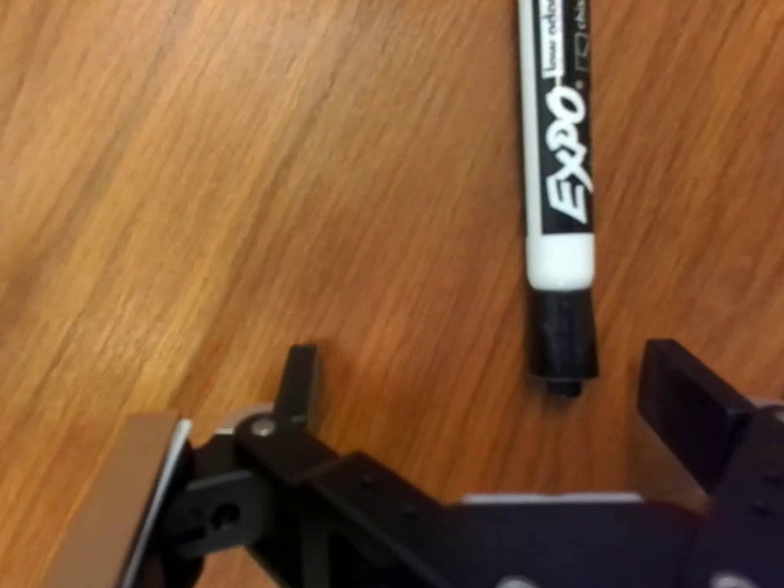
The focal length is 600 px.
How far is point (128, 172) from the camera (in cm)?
15.6
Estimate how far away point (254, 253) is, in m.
0.159
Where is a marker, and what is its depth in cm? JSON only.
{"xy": [569, 260], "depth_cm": 15.1}
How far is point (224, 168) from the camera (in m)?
0.157
